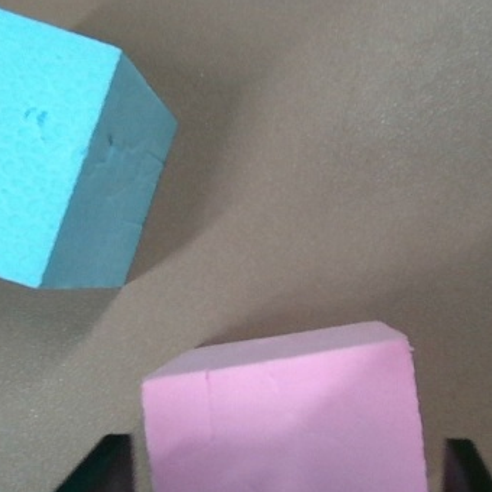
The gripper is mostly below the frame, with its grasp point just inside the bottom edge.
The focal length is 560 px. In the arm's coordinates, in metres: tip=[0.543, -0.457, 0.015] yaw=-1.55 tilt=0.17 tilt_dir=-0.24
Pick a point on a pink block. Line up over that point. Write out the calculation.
Pink block: at (284, 463)
Where the gripper would land: (289, 470)
Gap right in the image ≈ 0.000 m
Gap up in the image ≈ 0.013 m
Image right, in the arm's axes = (cos(yaw), sin(yaw)) = (cos(-1.55), sin(-1.55)) = (0.021, -1.000)
Image up, in the arm's axes = (-sin(yaw), cos(yaw)) = (1.000, 0.021)
Move = gap right × image right + gap up × image up = 0.000 × (0.021, -1.000) + 0.013 × (1.000, 0.021) = (0.013, 0.000) m
New position = tip + move = (0.543, -0.457) + (0.013, 0.000) = (0.556, -0.457) m
Distance to move = √(0.013² + 0.000²) = 0.013 m
Already lined up (within 0.02 m)? 0.013 < 0.02, so yes
